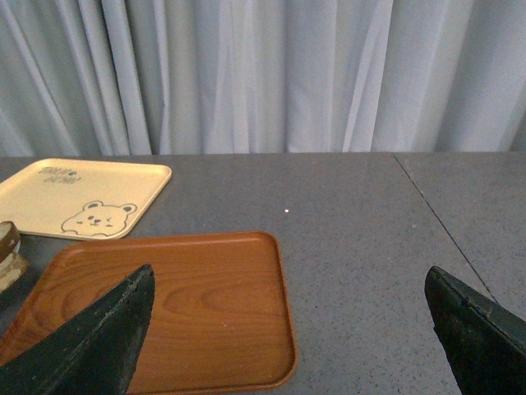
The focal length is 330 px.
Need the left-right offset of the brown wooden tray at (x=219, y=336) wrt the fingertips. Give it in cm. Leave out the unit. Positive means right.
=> -5.4
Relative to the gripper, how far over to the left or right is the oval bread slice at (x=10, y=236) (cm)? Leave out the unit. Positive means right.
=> -29.5
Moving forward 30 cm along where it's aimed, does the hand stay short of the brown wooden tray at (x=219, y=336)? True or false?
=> false
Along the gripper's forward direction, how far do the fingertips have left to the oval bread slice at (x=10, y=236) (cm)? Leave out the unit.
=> 22.1
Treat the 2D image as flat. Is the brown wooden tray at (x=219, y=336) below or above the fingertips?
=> below
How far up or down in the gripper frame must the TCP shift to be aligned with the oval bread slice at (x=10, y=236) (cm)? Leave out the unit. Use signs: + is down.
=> 14.8
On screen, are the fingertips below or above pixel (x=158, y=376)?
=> above
